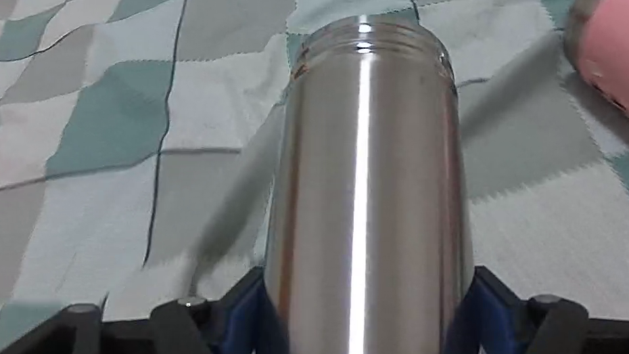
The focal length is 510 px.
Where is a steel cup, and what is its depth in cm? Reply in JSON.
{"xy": [368, 210], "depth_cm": 12.5}
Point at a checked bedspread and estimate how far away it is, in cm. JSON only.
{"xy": [105, 122], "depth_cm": 33.7}
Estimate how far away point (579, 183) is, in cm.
24.9
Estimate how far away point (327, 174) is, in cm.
13.2
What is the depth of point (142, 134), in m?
0.32
